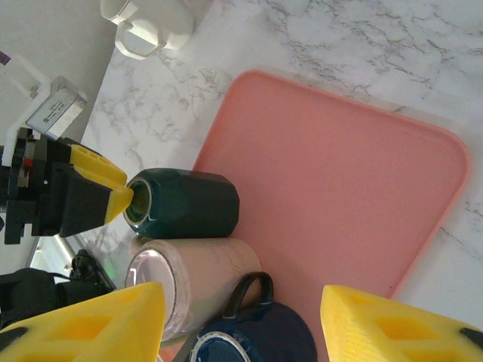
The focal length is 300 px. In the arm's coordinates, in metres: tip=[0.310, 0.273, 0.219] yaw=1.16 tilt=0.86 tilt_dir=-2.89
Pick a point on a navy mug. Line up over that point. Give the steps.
Navy mug: at (264, 332)
Where the gripper would land: (382, 265)
Offset right in the picture ≈ -0.085 m
Offset up in the picture ≈ -0.055 m
Picture right, in the arm's axes = (cos(yaw), sin(yaw)) = (cos(1.16), sin(1.16)) = (0.399, 0.917)
Picture up, in the arm's axes = (-sin(yaw), cos(yaw)) = (-0.917, 0.399)
Move = offset right × picture right + offset up × picture up = -0.085 × (0.399, 0.917) + (-0.055) × (-0.917, 0.399) = (0.017, -0.100) m
Target = tip + move = (0.310, 0.273) + (0.017, -0.100) = (0.327, 0.173) m
Length of the move = √(0.017² + (-0.100)²) = 0.101 m
Lined up before the move (within 0.02 m)? 0.101 ≥ 0.02, so no
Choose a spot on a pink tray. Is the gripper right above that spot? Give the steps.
Pink tray: at (348, 184)
Where the gripper would land: (382, 265)
Offset right in the picture ≈ -0.023 m
Offset up in the picture ≈ 0.073 m
Picture right, in the arm's axes = (cos(yaw), sin(yaw)) = (cos(1.16), sin(1.16)) = (0.399, 0.917)
Picture up, in the arm's axes = (-sin(yaw), cos(yaw)) = (-0.917, 0.399)
Move = offset right × picture right + offset up × picture up = -0.023 × (0.399, 0.917) + 0.073 × (-0.917, 0.399) = (-0.076, 0.008) m
Target = tip + move = (0.310, 0.273) + (-0.076, 0.008) = (0.234, 0.281) m
Length of the move = √((-0.076)² + 0.008²) = 0.076 m
Lined up (within 0.02 m)? 0.076 ≥ 0.02, so no
